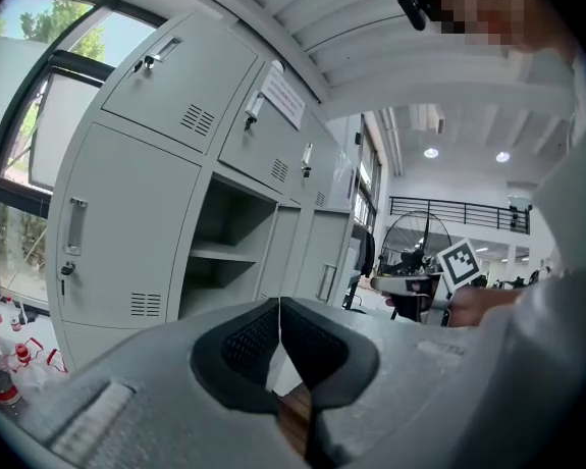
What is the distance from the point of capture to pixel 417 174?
17.671 ft

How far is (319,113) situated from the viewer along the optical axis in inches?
53.58

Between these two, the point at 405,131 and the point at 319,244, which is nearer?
the point at 319,244

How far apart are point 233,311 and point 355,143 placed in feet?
9.274

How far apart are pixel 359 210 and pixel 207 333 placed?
4.153 meters

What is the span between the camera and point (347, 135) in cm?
193.4

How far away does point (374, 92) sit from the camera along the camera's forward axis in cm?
100.0

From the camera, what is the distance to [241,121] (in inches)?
13.46

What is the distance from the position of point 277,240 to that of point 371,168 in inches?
211.28

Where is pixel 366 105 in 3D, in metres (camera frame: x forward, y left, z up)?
(1.153, -0.749, 1.253)

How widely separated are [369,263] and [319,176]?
2076mm

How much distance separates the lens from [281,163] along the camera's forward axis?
0.489 m

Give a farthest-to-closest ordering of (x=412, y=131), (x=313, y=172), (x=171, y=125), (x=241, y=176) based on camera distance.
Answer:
(x=412, y=131) → (x=313, y=172) → (x=241, y=176) → (x=171, y=125)

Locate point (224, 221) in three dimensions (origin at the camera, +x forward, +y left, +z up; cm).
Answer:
(74.4, 35.1, 6.3)

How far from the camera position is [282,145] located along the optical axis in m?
0.477

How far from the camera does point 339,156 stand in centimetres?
97.2

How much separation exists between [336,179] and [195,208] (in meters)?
0.919

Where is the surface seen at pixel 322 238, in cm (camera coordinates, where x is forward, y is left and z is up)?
(42.5, -8.2, -1.0)

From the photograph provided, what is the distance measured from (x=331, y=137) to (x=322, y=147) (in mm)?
133

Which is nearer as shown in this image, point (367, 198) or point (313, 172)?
point (313, 172)

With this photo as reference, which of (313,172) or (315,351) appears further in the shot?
(313,172)

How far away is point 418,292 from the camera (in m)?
0.219

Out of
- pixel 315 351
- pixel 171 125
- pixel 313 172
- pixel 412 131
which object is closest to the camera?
pixel 315 351
